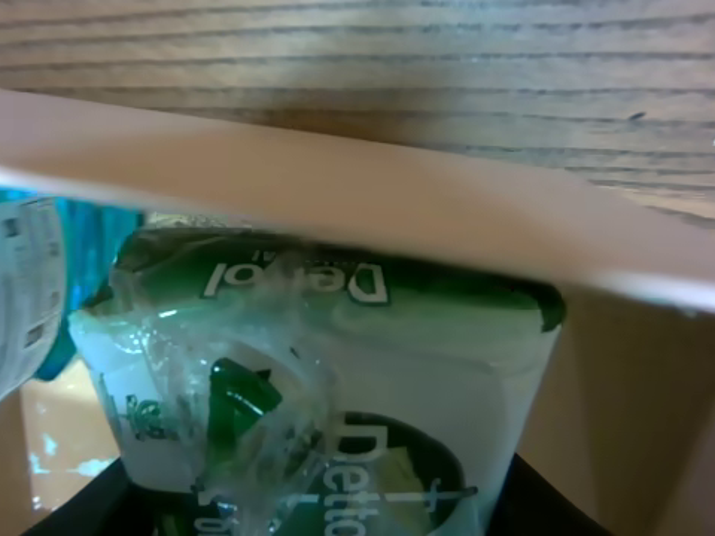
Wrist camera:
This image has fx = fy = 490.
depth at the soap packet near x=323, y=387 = 5.5 centimeters.
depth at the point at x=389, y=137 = 14.6 centimeters.
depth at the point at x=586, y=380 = 16.5 centimeters.
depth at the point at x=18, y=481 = 18.6 centimeters.
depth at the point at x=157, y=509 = 6.5 centimeters.
